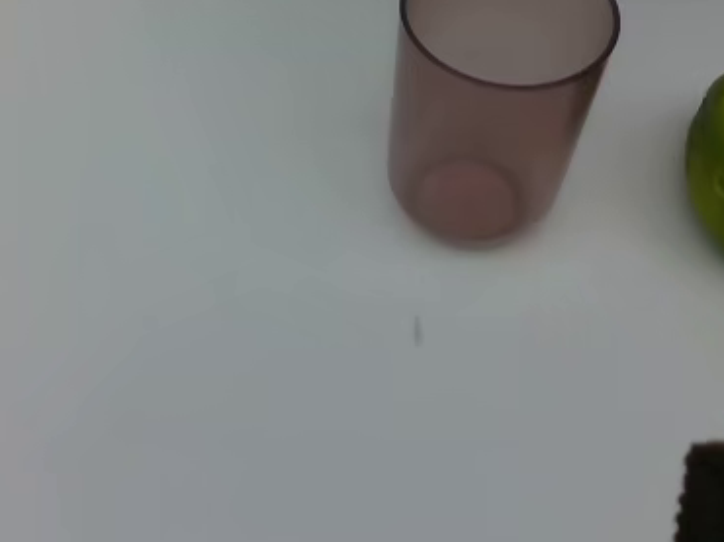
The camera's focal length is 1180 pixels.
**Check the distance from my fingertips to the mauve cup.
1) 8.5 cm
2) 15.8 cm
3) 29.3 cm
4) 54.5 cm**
3

